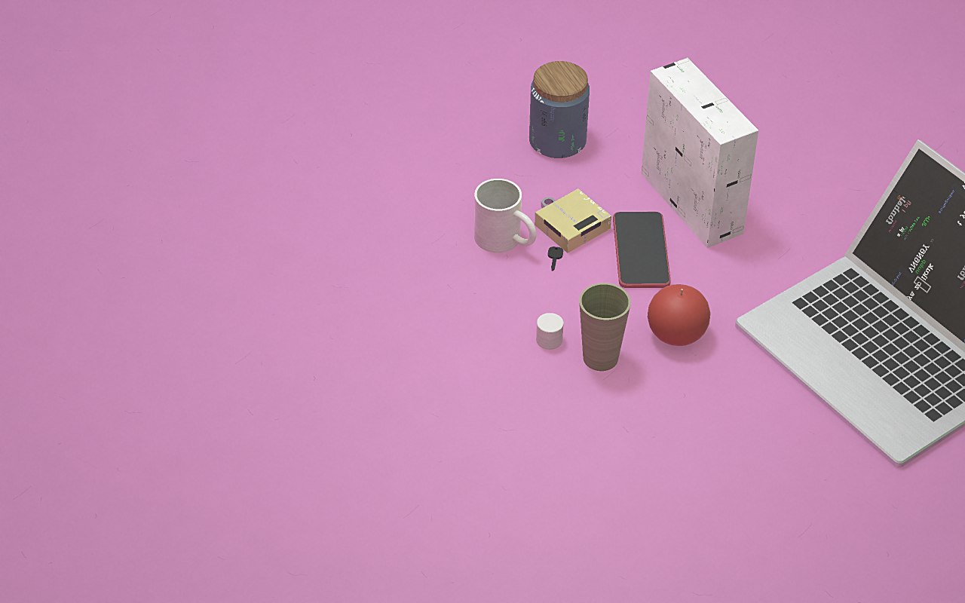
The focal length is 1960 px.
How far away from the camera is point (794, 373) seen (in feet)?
8.38

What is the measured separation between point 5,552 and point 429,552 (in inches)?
20.09

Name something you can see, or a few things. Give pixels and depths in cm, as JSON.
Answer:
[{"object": "box", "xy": [698, 151], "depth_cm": 265.6}, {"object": "cylinder", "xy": [549, 331], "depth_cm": 257.2}]

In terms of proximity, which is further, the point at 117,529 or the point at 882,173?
the point at 882,173

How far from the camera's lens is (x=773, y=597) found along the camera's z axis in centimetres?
232.1

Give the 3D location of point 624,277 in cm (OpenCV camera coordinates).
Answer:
(19.5, -3.4, 268.0)

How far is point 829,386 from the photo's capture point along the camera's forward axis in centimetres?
253.9

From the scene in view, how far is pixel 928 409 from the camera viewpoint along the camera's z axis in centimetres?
251.3

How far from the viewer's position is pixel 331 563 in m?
2.35

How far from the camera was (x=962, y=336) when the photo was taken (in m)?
2.58

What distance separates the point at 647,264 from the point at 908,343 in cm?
37.0

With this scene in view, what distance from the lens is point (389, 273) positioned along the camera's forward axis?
2.69m

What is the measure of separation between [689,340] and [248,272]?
24.14 inches

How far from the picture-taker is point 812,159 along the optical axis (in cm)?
286.4

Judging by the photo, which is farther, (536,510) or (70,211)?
(70,211)

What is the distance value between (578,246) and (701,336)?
0.811ft

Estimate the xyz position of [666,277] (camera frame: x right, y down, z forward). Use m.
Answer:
(0.252, -0.034, 2.681)
